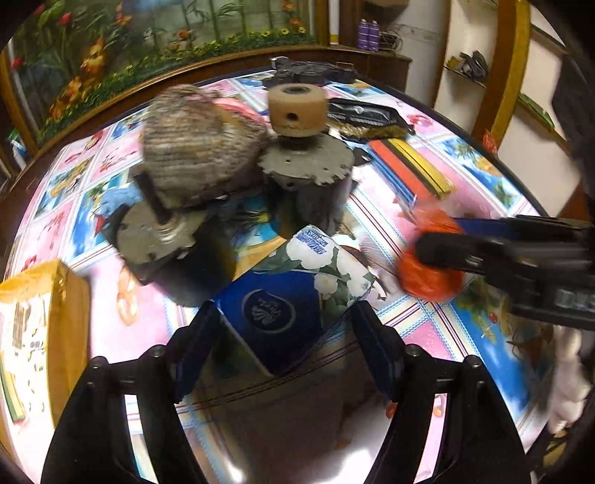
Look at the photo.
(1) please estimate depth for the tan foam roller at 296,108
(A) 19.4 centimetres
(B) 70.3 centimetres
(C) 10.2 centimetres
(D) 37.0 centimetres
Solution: C
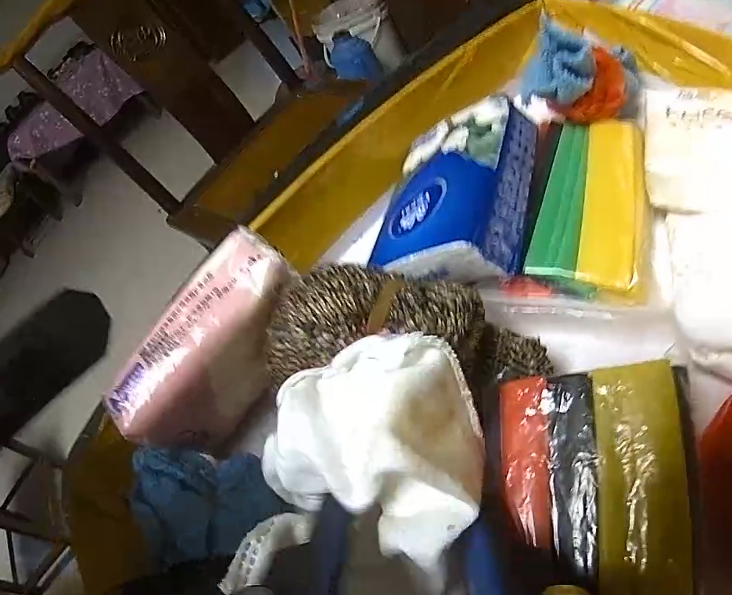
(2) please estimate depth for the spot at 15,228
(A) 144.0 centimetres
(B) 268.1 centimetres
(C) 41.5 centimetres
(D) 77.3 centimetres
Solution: B
